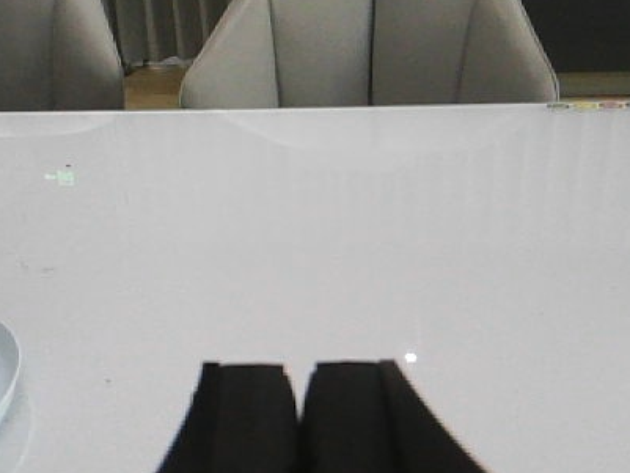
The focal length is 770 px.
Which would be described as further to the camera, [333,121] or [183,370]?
[333,121]

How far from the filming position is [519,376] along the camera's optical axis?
0.44 m

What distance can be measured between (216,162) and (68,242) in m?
0.20

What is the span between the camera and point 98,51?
109.1 cm

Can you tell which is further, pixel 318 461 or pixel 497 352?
pixel 497 352

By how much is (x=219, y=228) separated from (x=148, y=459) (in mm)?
261

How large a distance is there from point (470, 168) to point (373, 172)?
0.295ft

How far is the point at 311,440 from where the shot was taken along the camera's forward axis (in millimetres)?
95

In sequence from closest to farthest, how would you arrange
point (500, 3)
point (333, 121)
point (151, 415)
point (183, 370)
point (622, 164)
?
point (151, 415) → point (183, 370) → point (622, 164) → point (333, 121) → point (500, 3)

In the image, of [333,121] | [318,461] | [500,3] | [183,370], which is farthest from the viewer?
[500,3]

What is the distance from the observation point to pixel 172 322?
1.641 feet

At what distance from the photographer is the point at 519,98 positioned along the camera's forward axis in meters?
0.95

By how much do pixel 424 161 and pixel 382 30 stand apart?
1.178ft

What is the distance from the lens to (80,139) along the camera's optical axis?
83.3 centimetres

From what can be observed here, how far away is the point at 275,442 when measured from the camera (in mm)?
93

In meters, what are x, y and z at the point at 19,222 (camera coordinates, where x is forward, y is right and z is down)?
(0.643, -0.248, -0.012)

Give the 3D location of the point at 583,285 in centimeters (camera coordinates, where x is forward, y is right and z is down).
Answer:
(53.0, 18.0, 3.2)

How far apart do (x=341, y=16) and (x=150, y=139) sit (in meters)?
0.36

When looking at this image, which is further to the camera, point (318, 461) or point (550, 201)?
point (550, 201)

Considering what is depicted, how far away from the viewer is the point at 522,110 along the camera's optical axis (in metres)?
0.87

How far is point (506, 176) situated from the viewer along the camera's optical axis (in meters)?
0.70

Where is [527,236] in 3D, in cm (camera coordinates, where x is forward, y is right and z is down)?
(59.5, 16.1, 0.0)

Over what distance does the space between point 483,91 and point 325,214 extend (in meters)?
0.43
